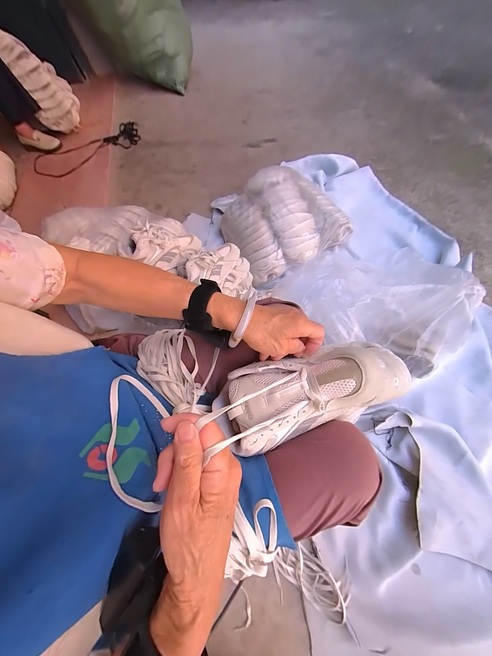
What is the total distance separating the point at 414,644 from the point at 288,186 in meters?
1.291

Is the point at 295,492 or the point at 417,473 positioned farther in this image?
the point at 417,473

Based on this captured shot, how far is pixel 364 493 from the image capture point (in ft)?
0.798

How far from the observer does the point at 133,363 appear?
33.4cm

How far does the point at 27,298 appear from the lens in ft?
0.661

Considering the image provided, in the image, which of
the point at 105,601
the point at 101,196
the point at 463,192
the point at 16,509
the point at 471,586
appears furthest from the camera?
the point at 101,196

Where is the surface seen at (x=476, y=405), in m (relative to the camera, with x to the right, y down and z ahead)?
(0.697, 0.235, 0.639)

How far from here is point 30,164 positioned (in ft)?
4.184

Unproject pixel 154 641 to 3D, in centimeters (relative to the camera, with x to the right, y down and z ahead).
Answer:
(-6.2, 21.0, 14.1)

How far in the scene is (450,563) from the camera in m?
0.530

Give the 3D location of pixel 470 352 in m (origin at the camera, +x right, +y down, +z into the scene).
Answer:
(0.721, 0.080, 0.678)

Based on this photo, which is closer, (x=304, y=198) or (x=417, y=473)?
(x=417, y=473)

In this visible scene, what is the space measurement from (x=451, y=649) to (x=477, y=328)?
0.794 metres

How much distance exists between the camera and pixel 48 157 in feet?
4.189

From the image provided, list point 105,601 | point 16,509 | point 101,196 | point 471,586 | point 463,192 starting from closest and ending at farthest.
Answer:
1. point 16,509
2. point 105,601
3. point 471,586
4. point 463,192
5. point 101,196

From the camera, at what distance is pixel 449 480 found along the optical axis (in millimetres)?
547

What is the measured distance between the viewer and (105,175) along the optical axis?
1206mm

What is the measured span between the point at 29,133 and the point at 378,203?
2.022 meters

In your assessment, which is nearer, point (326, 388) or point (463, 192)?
point (326, 388)

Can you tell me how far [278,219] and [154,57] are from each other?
1.721 meters

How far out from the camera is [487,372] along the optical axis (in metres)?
0.660

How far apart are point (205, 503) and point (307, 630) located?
731mm

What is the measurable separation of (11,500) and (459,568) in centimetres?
93.0
